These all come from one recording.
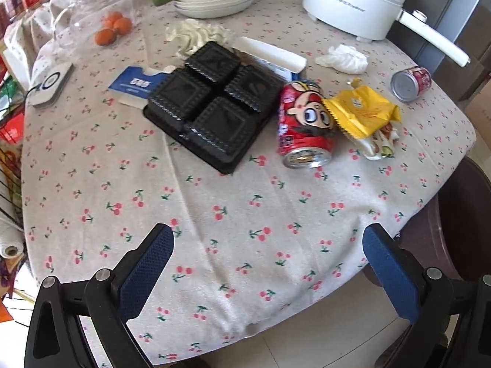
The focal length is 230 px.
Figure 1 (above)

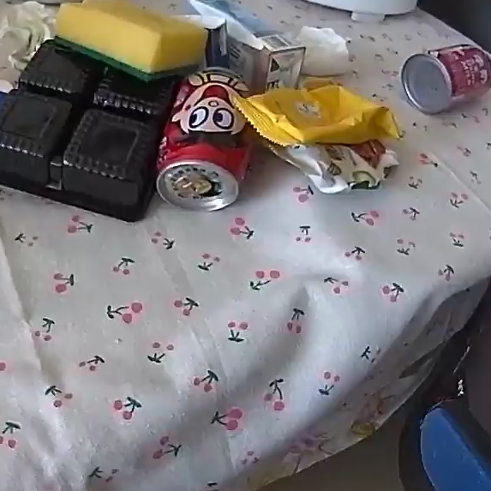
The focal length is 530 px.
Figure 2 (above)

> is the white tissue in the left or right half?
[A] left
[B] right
[A] left
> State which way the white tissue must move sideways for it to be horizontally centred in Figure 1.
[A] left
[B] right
[A] left
